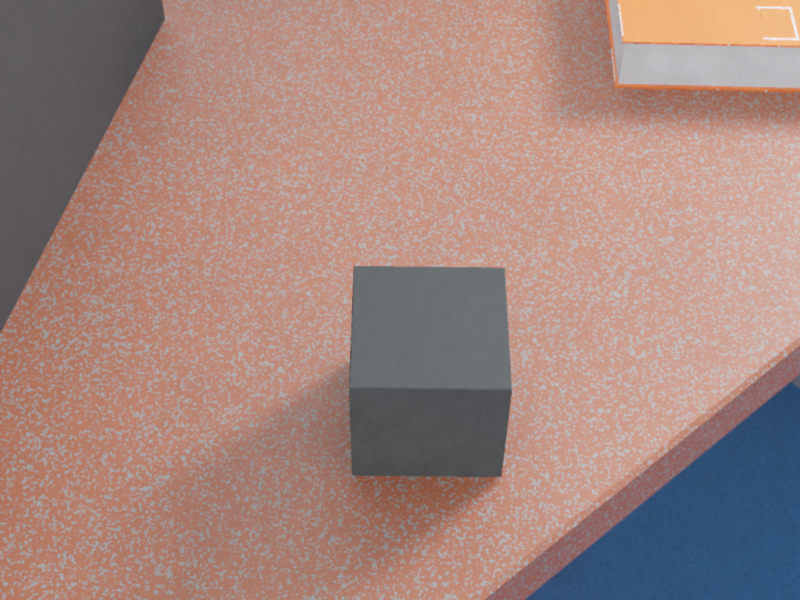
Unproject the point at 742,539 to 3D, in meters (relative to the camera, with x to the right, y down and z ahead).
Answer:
(0.368, 0.257, 1.457)

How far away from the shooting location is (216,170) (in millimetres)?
556

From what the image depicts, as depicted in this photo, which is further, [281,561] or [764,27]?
[764,27]

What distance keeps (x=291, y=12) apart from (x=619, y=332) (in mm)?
228

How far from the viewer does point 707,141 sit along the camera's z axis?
0.57 m

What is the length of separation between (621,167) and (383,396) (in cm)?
18.5

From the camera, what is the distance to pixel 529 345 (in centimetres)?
49.9

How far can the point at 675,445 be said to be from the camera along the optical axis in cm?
47.4

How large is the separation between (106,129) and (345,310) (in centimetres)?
14.2

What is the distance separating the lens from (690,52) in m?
0.58

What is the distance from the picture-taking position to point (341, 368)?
492mm

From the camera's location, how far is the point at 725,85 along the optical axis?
1.935 ft

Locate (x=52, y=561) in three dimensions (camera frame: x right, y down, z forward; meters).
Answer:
(-0.113, 0.085, 0.441)

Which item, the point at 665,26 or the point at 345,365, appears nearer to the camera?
the point at 345,365

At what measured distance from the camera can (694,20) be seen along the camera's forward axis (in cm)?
57.9

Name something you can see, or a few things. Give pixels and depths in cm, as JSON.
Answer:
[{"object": "block", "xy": [429, 371], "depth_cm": 42.7}]

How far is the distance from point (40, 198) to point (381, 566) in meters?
0.20
